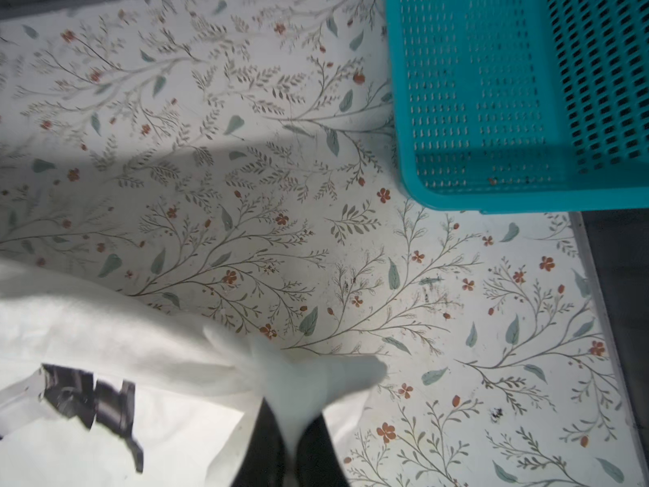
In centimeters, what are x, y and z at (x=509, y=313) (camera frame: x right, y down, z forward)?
(20.6, 7.3, 33.8)

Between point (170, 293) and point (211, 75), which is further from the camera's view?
point (211, 75)

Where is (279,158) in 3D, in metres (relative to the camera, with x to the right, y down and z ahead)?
(-0.059, -0.102, 0.340)

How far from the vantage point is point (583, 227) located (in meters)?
0.358

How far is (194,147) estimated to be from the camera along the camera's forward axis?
0.334 m

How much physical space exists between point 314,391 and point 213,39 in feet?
1.421

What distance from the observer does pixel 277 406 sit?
0.077m

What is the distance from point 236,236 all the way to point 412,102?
27.2 centimetres

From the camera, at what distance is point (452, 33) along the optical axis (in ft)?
1.221

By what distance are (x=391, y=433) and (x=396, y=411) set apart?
0.85 inches

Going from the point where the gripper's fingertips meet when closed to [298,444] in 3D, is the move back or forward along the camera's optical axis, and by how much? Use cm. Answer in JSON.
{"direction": "back", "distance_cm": 2.7}

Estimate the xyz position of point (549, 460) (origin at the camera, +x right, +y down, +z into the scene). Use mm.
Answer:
(233, 212, 321)

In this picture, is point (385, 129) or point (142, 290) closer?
point (142, 290)

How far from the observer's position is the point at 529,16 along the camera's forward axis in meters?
0.383

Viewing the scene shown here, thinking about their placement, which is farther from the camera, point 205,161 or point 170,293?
point 205,161

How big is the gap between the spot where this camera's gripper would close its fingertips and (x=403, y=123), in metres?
0.223

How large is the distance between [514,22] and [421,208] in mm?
264

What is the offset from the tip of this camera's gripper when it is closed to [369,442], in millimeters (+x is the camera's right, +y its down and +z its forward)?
(59, 154, 215)

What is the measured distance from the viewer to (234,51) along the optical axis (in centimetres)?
35.3

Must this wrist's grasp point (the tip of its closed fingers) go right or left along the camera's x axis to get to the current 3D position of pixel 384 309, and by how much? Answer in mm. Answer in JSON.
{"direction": "right", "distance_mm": 79}

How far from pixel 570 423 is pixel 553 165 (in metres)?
0.268

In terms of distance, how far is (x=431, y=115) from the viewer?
35.6 cm

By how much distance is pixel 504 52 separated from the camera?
14.70 inches

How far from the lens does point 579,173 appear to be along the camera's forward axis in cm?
34.7

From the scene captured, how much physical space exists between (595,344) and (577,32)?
32.9 cm
